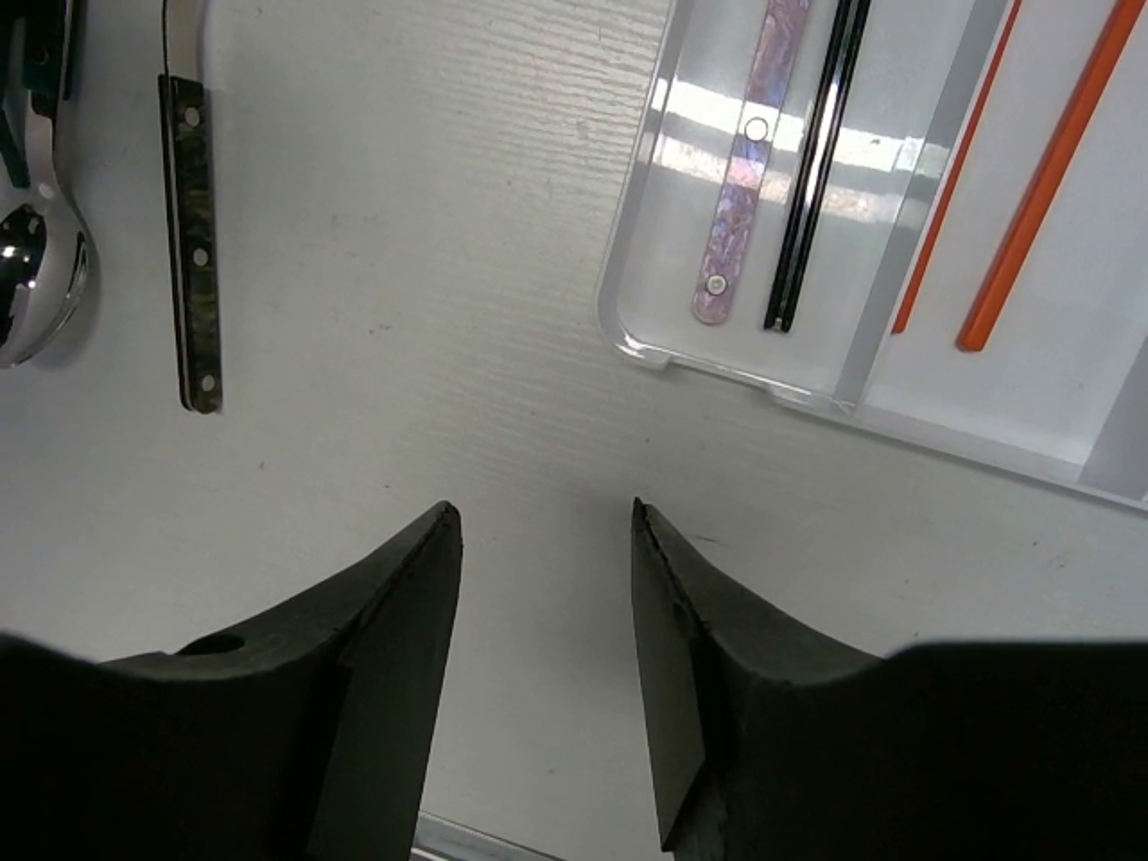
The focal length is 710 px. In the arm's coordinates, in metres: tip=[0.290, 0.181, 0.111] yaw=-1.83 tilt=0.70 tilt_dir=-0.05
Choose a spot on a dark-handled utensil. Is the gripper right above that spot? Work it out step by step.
Dark-handled utensil: pixel (822, 126)
Going straight down, the gripper lands at: (608, 431)
Offset right in the picture: about 0.064 m
Offset up in the picture: about 0.096 m
Picture right, in the arm's axes = (cos(yaw), sin(yaw)) = (cos(-1.83), sin(-1.83)) = (-0.256, -0.967)
Picture up, in the arm's axes = (-sin(yaw), cos(yaw)) = (0.967, -0.256)
Move = offset right * picture right + offset up * picture up = 0.064 * (-0.256, -0.967) + 0.096 * (0.967, -0.256) = (0.076, -0.086) m
Goal = tip + move = (0.290, 0.181) + (0.076, -0.086) = (0.366, 0.095) m
Length of the move = sqrt(0.076^2 + (-0.086)^2) = 0.115 m
Lined up (within 0.02 m)? 0.115 >= 0.02, so no
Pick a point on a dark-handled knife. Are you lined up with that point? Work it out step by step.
Dark-handled knife: pixel (185, 115)
Going straight down, the gripper lands at: (608, 431)
Offset right in the picture: about -0.143 m
Offset up in the picture: about 0.105 m
Picture right, in the arm's axes = (cos(yaw), sin(yaw)) = (cos(-1.83), sin(-1.83)) = (-0.256, -0.967)
Picture up, in the arm's axes = (-sin(yaw), cos(yaw)) = (0.967, -0.256)
Move = offset right * picture right + offset up * picture up = -0.143 * (-0.256, -0.967) + 0.105 * (0.967, -0.256) = (0.138, 0.111) m
Goal = tip + move = (0.290, 0.181) + (0.138, 0.111) = (0.428, 0.292) m
Length of the move = sqrt(0.138^2 + 0.111^2) = 0.177 m
Lined up (within 0.02 m)? 0.177 >= 0.02, so no
